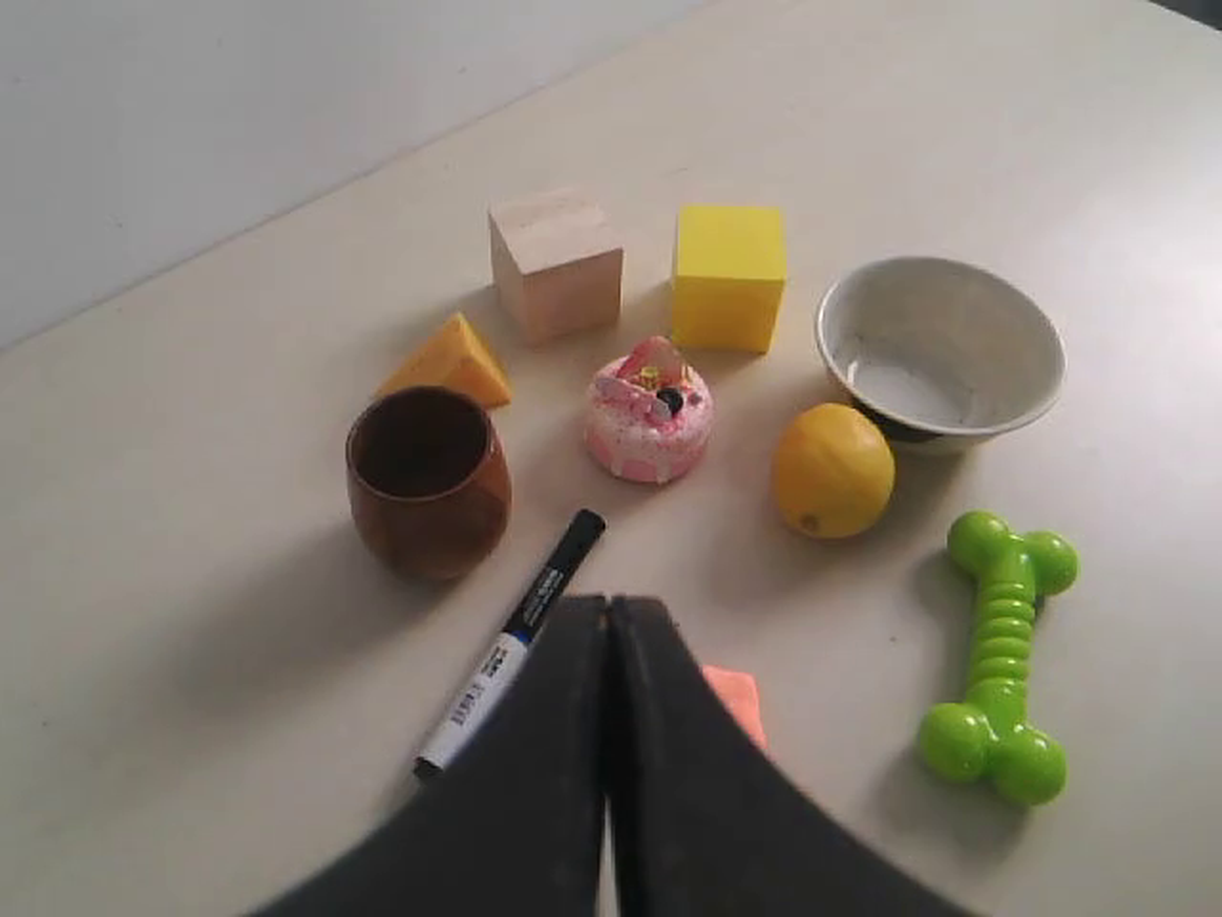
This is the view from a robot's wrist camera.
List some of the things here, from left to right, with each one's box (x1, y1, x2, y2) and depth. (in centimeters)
1. brown cup: [346, 388, 512, 579], 47.7 cm
2. orange triangular block: [378, 313, 512, 409], 49.6 cm
3. beige wooden cube: [489, 187, 622, 344], 51.7 cm
4. pink toy cake: [584, 336, 714, 483], 47.0 cm
5. yellow cube: [672, 204, 787, 353], 52.0 cm
6. yellow ball: [771, 403, 895, 539], 44.0 cm
7. white bowl: [815, 256, 1065, 453], 54.8 cm
8. green bone toy: [918, 512, 1079, 806], 39.4 cm

